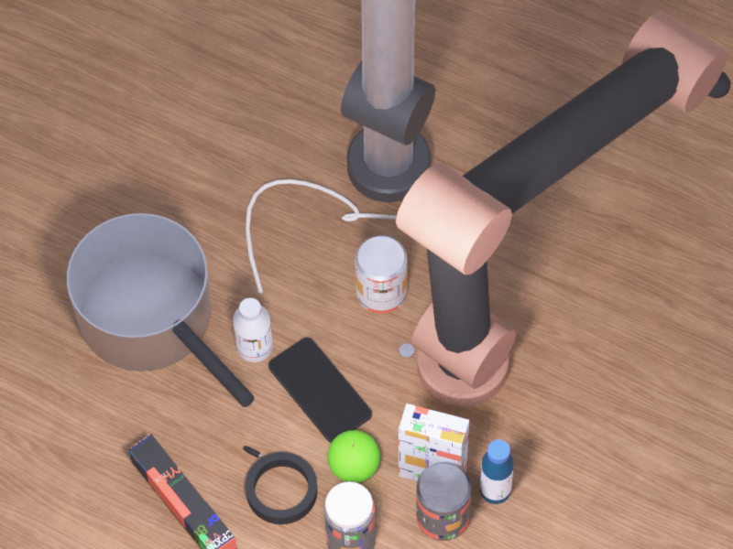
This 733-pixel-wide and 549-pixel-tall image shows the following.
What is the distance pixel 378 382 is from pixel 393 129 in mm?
364

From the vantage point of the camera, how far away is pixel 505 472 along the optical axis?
129.93 inches

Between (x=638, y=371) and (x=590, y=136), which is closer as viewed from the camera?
(x=590, y=136)

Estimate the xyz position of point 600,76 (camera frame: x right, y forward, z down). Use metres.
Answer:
(0.359, 3.720, -0.304)

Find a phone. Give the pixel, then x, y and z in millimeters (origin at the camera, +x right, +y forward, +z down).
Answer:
(320, 389), at (-66, 3466, 164)

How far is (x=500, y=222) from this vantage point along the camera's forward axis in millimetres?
3034

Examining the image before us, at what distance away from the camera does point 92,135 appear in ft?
12.080

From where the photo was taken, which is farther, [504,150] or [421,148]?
[421,148]

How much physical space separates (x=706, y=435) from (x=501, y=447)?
0.337 metres

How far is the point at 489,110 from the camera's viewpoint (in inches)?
145.41

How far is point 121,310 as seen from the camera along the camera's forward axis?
11.599 feet

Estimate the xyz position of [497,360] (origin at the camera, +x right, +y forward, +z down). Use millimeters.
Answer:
(183, 3405, 120)

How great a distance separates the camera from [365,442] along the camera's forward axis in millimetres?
3364

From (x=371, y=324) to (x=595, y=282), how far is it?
1.097ft

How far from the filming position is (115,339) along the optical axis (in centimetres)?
340.7

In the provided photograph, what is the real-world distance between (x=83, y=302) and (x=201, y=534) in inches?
16.83

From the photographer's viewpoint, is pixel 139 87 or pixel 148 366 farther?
pixel 139 87

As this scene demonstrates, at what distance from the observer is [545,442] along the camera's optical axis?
11.257 ft
